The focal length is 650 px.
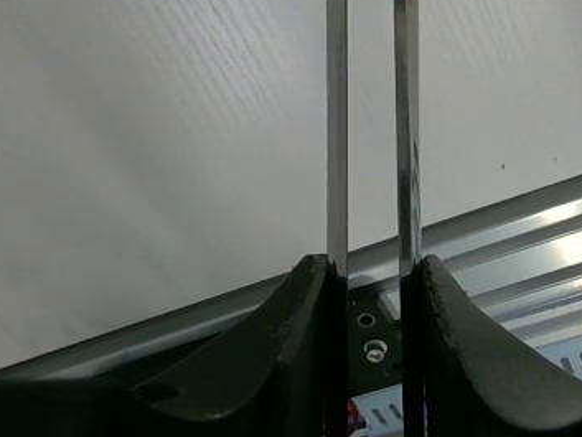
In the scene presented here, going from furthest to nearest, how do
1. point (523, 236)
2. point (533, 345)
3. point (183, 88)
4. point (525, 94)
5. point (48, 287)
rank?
point (48, 287), point (533, 345), point (523, 236), point (183, 88), point (525, 94)

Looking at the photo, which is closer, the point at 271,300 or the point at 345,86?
the point at 271,300

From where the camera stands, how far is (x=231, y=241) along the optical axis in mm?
341

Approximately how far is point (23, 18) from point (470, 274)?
9.49 inches

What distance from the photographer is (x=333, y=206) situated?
318 millimetres

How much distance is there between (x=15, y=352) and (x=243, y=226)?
0.185 metres

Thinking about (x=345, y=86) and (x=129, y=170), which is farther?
(x=129, y=170)

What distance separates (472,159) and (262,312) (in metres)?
0.206

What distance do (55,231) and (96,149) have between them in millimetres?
62

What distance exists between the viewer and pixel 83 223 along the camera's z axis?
348mm

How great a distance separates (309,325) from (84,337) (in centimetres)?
33.1

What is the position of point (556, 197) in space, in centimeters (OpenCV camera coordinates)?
(12.7, -1.0, 29.6)

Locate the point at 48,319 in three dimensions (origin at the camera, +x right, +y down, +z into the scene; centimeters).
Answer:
(-14.0, 5.8, 39.8)

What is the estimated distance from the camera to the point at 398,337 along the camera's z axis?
0.358 meters

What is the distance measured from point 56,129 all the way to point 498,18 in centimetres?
20.7

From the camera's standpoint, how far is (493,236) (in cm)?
31.5

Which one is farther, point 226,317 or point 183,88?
point 226,317

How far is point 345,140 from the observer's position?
0.293 meters

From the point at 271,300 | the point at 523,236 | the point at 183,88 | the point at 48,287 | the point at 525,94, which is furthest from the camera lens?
the point at 48,287

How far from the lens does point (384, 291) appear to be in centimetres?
34.7

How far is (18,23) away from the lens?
0.284 metres

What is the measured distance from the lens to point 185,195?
0.328 meters

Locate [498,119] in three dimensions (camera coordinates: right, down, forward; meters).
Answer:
(0.092, -0.044, 0.276)
